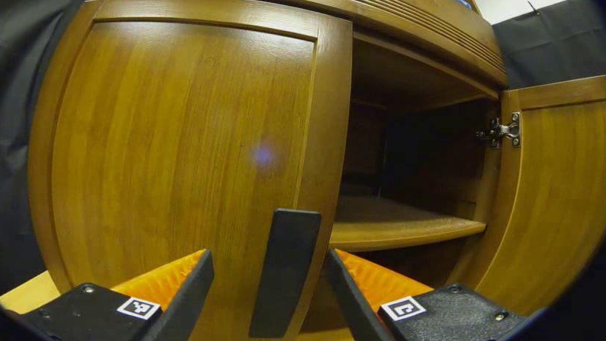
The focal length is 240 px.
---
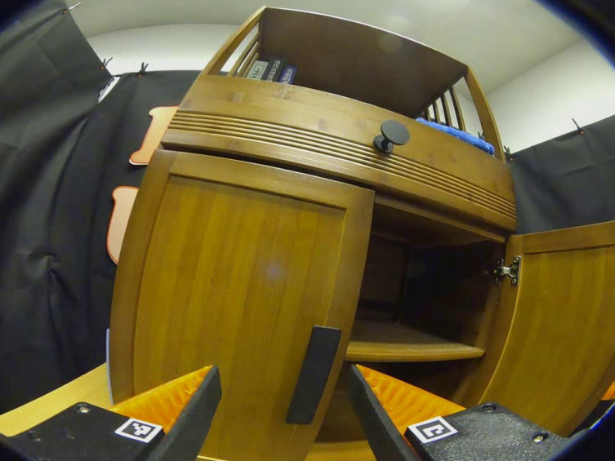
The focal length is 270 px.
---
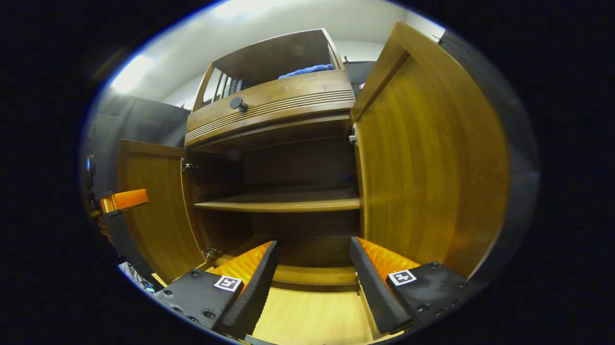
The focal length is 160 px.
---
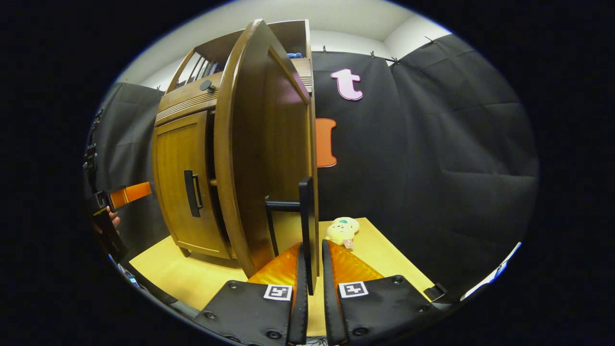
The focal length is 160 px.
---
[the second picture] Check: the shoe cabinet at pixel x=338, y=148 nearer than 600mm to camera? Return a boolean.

True

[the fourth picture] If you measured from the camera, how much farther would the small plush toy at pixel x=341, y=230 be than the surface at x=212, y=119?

294mm

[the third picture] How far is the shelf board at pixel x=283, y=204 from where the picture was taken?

395mm

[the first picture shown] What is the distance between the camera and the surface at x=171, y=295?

84mm

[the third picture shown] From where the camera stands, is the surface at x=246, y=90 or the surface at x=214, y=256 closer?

The surface at x=246, y=90

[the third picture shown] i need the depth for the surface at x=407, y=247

120mm

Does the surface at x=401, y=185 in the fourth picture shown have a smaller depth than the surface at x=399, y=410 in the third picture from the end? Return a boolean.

False

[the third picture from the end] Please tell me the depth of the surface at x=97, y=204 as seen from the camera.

697mm

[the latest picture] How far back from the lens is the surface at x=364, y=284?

61mm

